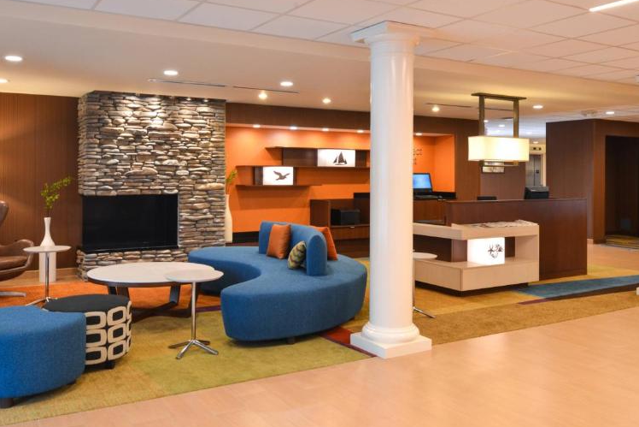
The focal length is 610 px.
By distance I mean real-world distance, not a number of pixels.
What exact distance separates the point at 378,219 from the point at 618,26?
2.56 metres

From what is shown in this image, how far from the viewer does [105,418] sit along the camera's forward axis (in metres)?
3.52

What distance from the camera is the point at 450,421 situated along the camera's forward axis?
3564 millimetres

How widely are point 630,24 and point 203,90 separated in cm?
520

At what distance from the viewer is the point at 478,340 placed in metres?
5.43

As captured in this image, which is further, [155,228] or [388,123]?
[155,228]

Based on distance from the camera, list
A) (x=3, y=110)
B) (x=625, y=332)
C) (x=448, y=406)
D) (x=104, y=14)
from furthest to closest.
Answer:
(x=3, y=110) → (x=625, y=332) → (x=104, y=14) → (x=448, y=406)

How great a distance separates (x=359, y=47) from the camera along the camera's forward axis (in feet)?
19.9

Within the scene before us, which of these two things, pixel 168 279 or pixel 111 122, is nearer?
pixel 168 279

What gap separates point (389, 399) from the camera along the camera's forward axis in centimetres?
394

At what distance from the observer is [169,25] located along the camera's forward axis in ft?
16.7

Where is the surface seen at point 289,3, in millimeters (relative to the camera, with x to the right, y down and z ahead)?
(-223, -1521, 4533)

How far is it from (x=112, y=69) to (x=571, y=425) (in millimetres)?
5600

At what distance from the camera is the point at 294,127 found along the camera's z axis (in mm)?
10403

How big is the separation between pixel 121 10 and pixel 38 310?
232 centimetres

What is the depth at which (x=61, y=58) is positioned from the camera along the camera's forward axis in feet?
19.7

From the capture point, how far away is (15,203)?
27.5 ft

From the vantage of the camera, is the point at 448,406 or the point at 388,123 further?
the point at 388,123

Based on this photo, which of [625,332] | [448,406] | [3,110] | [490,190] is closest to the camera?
[448,406]

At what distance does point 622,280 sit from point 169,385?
6973 mm

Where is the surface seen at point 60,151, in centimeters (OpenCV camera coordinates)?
(-369, -89, 867)

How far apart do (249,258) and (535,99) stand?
5.30m

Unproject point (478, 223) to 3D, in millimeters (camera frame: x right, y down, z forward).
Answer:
(2037, 136, 7934)
